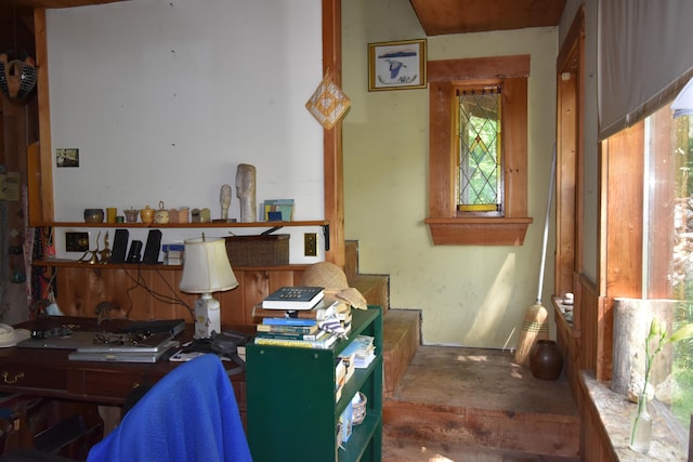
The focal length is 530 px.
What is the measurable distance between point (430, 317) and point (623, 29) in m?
2.59

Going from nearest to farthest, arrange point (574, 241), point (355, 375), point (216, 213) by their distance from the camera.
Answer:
point (355, 375) < point (216, 213) < point (574, 241)

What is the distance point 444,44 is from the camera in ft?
12.9

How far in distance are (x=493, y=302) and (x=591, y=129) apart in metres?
1.70

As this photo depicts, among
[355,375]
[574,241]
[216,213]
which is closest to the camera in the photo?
[355,375]

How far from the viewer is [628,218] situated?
2.21 metres

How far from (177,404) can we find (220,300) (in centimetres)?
161

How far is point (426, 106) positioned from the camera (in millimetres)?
3969

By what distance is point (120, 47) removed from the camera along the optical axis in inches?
113

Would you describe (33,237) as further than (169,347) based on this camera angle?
Yes

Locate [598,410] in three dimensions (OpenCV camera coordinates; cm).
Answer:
(94, 67, 199)

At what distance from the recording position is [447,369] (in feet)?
11.6

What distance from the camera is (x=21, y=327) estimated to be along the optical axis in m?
2.64

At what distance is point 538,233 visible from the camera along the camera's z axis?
151 inches

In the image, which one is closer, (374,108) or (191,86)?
(191,86)

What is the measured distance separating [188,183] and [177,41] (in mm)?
740

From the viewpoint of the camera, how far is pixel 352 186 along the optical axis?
4176 mm

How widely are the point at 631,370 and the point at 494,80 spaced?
2448 mm

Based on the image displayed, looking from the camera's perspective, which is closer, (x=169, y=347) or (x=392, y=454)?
(x=169, y=347)

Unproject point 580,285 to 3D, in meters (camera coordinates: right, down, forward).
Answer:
(1.20, 0.28, 2.72)

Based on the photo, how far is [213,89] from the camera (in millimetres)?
2754

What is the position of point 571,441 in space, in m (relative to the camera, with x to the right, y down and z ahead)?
(1.18, 1.11, 2.81)

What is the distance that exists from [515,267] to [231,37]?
250cm
